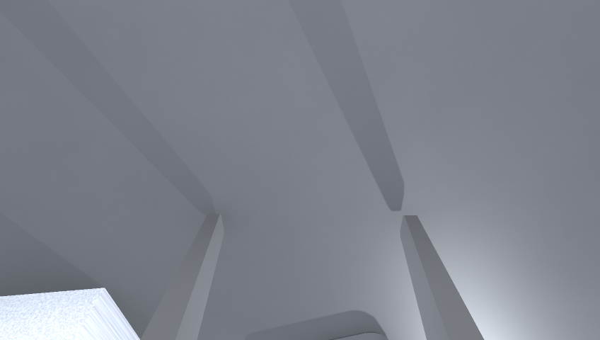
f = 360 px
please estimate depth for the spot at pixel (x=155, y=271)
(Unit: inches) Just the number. 6.1
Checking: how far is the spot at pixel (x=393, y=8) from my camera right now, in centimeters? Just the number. 9.5
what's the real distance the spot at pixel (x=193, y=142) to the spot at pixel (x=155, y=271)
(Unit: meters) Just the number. 0.069
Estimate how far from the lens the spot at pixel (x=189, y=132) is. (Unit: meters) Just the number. 0.117
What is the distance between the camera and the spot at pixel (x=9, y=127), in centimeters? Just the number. 11.7
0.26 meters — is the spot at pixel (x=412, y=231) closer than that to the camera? yep
